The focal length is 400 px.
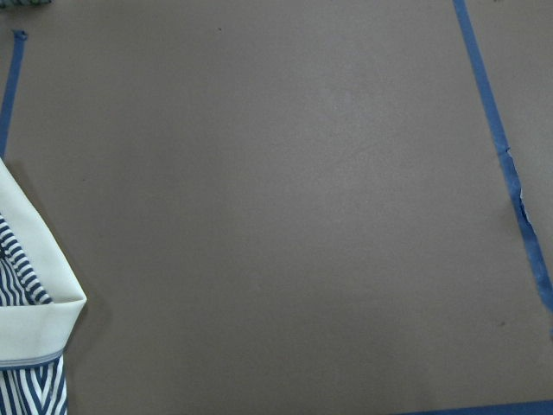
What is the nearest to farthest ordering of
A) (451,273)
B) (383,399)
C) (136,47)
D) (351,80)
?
(383,399) < (451,273) < (351,80) < (136,47)

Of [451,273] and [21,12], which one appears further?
[21,12]

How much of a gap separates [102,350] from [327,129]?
0.231 m

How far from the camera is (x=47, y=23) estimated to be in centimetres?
37.3

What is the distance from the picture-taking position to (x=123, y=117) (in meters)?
0.334

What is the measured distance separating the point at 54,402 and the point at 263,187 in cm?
20.0

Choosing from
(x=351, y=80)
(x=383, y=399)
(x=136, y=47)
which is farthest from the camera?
(x=136, y=47)

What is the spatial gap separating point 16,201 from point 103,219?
0.216ft

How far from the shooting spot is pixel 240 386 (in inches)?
10.15

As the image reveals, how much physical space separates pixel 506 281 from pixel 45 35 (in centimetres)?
43.7

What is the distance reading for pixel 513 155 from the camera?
0.305 meters

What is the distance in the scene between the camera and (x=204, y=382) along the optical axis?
26.0 cm

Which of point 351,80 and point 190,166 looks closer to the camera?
point 190,166

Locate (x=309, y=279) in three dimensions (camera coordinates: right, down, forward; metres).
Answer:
(0.023, 0.052, 0.280)

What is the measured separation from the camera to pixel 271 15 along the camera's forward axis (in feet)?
1.195

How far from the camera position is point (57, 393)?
25.9 centimetres

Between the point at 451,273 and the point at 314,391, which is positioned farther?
the point at 451,273

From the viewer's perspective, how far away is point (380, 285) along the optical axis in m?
0.276

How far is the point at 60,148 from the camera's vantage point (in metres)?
0.327

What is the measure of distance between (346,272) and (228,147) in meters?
0.134

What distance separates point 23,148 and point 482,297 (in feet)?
1.213

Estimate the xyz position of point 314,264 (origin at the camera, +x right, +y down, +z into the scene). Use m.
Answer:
(0.026, 0.041, 0.284)

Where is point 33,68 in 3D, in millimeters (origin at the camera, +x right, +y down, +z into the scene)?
(-219, -123, 356)
